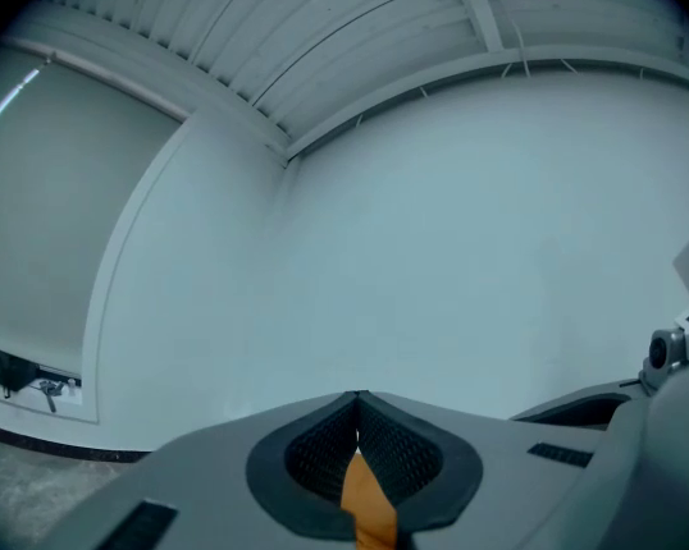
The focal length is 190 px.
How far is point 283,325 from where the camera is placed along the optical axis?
3.737ft

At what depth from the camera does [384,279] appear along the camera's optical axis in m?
0.864

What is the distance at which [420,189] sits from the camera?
36.37 inches

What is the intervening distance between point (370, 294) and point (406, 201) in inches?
20.28

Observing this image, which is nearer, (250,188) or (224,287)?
(224,287)

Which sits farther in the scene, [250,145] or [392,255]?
[250,145]

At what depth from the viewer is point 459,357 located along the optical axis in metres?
0.553

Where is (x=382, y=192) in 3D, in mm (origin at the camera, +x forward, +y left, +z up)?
(1082, -214, 483)

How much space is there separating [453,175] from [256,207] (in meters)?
1.536

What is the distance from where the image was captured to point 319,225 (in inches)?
50.52

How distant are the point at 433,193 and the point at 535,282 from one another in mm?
607

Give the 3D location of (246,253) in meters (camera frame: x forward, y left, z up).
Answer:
(1.501, 0.794, 0.183)

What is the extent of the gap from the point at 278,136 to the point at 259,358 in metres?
2.164

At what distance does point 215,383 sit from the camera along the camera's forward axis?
1.114 metres

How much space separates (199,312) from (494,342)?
1624 millimetres

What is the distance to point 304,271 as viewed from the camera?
1.201m

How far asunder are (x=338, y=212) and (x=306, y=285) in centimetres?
50.5

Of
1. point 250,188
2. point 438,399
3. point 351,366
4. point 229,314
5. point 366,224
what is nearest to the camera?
point 438,399

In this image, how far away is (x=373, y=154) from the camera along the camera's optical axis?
1.266 meters

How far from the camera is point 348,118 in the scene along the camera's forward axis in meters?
1.507

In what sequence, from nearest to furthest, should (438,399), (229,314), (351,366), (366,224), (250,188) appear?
1. (438,399)
2. (351,366)
3. (366,224)
4. (229,314)
5. (250,188)

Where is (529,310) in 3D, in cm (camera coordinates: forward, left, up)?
(44.9, -57.4, -9.4)

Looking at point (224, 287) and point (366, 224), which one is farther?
point (224, 287)
